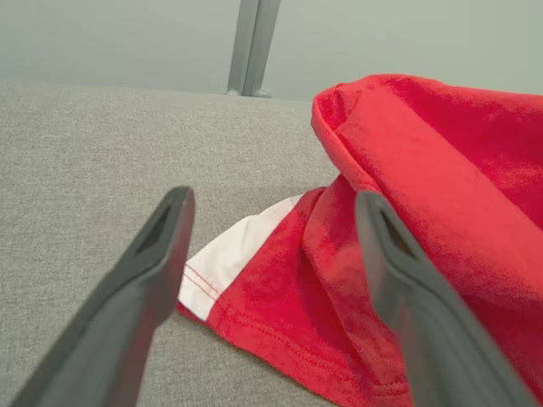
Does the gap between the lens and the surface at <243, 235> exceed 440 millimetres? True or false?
False.

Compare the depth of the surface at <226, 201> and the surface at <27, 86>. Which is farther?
The surface at <27, 86>.

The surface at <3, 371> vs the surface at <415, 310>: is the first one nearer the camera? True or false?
False.

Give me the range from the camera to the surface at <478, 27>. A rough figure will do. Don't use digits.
Eight hundred six millimetres.

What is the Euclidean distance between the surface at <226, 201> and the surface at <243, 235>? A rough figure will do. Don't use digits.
Fifty-three millimetres.

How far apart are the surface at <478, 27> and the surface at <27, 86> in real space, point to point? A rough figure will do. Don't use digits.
Eight hundred twenty-one millimetres.

